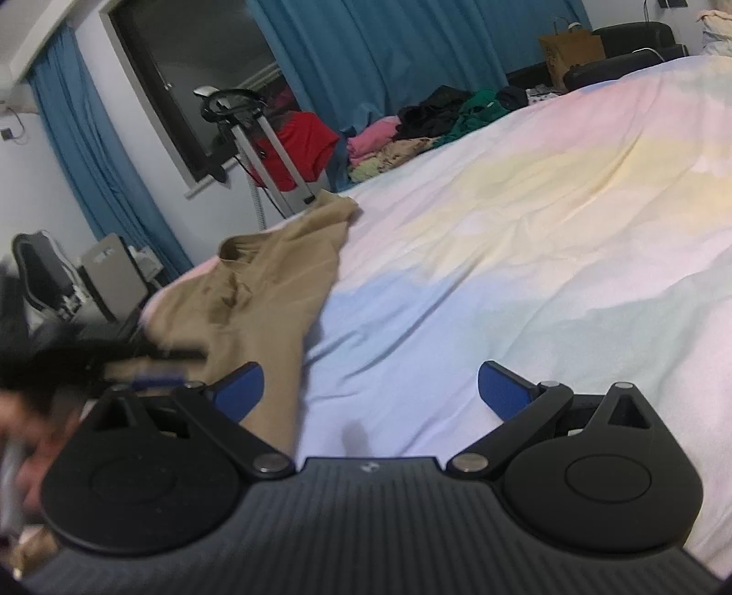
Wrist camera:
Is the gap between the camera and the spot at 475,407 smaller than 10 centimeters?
No

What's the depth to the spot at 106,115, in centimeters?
Roughly 132.7 centimeters.

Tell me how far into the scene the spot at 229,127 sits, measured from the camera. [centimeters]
I'd say 100.0 centimeters.

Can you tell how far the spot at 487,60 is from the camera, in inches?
Somewhere near 51.8 inches.

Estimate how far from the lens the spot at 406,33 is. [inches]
Close to 50.1 inches.

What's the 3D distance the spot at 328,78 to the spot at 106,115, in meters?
Around 1.340 meters, point to point.

